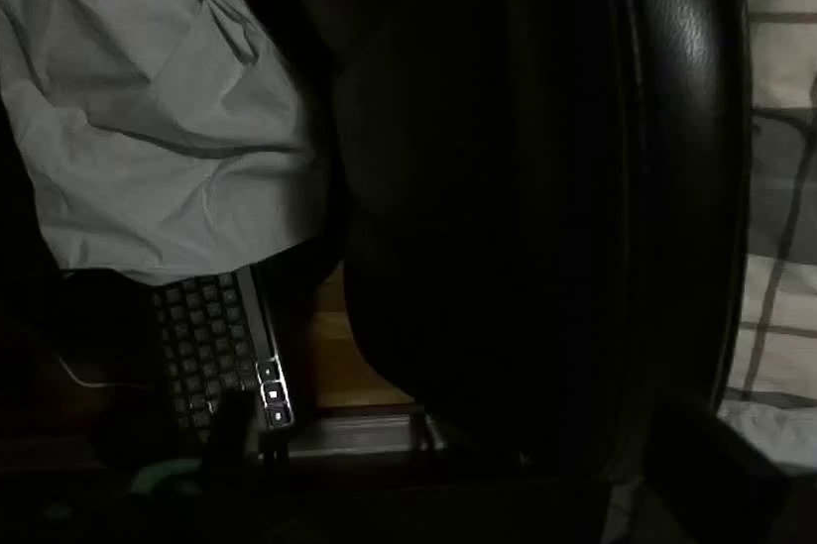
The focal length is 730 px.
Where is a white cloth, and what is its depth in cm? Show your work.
Pixel: (153, 98)
Endpoints: (18, 144), (301, 93)
Apparent size = √((301 - 18)² + (144 - 93)²) = 288 px
Actual size ≈ 30.0 cm
Distance = focal length × actual size / apparent size = 730 × 30.0 / 288 = 76.0 cm
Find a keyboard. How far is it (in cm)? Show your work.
Pixel: (219, 348)
Endpoints: (165, 369), (278, 346)
Apparent size = √((278 - 165)² + (369 - 346)²) = 115 px
Actual size ≈ 12.0 cm
Distance = focal length × actual size / apparent size = 730 × 12.0 / 115 = 76.2 cm
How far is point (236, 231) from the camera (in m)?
0.766
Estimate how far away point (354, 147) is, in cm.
67.4
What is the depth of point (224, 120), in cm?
72.8
